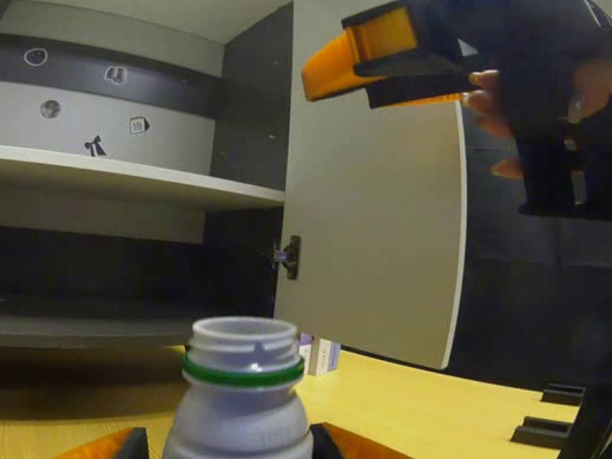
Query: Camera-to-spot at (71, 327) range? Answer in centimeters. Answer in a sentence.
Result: The range from the camera to the spot at (71, 327) is 35.5 centimeters.
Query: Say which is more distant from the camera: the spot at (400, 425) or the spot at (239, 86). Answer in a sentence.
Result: Checking the spot at (400, 425) against the spot at (239, 86), the farther from the camera turns out to be the spot at (239, 86).
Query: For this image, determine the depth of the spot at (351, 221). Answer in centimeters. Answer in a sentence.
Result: The spot at (351, 221) is at a depth of 45.4 centimeters.
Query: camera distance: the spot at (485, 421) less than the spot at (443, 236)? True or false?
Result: false
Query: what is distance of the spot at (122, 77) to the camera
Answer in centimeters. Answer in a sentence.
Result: In camera coordinates, the spot at (122, 77) has a depth of 61.8 centimeters.
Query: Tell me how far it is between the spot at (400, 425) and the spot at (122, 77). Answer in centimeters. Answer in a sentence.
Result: Measured in 3D, the distance from the spot at (400, 425) to the spot at (122, 77) is 84.6 centimeters.
